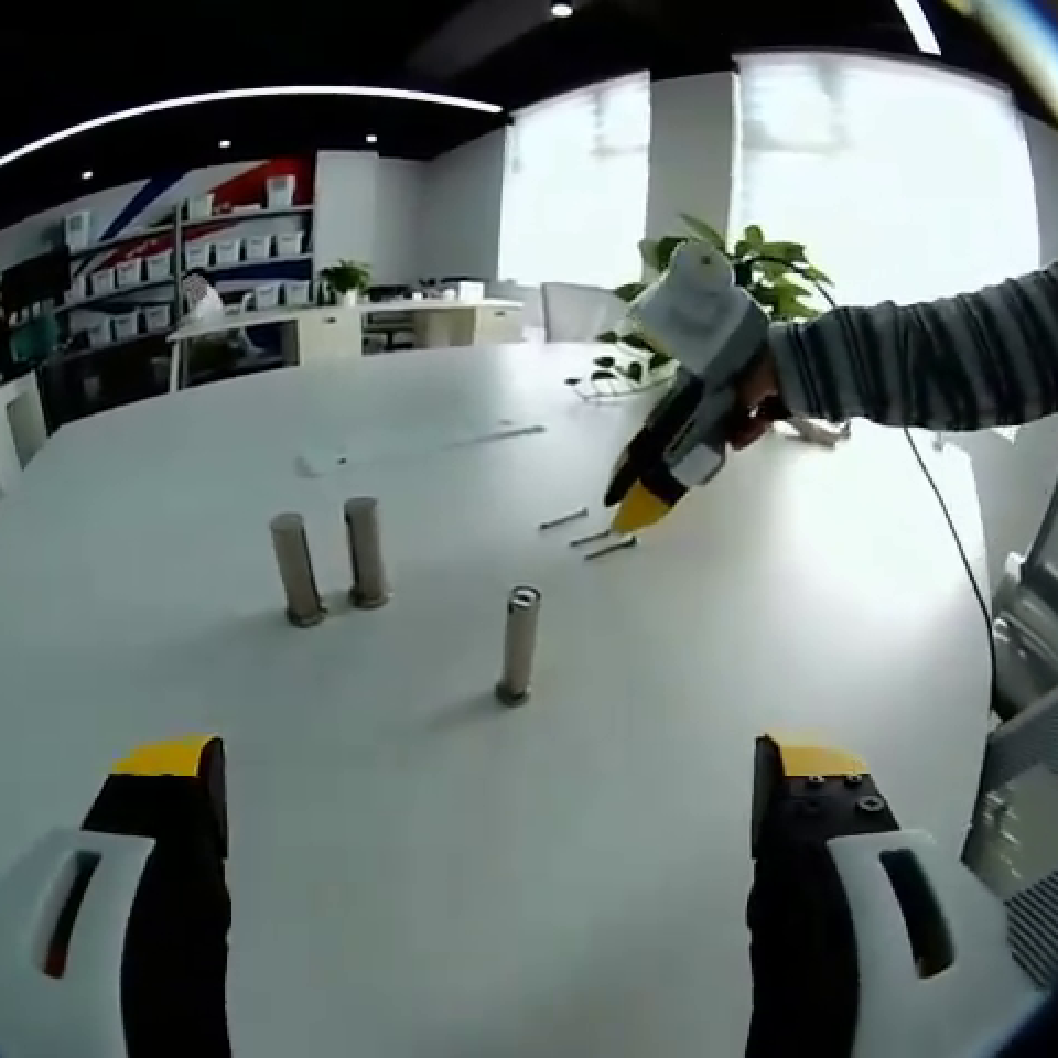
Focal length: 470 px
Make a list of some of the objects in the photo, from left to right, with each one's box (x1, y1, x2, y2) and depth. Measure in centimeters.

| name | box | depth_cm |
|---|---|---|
| white storage bin | [145, 249, 172, 282] | 332.7 |
| white storage bin | [185, 192, 214, 220] | 326.1 |
| white storage bin | [245, 236, 273, 260] | 375.5 |
| white storage bin | [267, 174, 295, 209] | 357.9 |
| metal cylinder | [271, 514, 326, 628] | 25.6 |
| white storage bin | [276, 231, 304, 258] | 393.2 |
| white storage bin | [284, 280, 311, 306] | 422.2 |
| green potted plant | [320, 260, 370, 304] | 277.2 |
| metal cylinder | [344, 496, 390, 608] | 27.3 |
| metal cylinder | [496, 586, 540, 705] | 18.8 |
| white chair | [540, 282, 628, 342] | 157.9 |

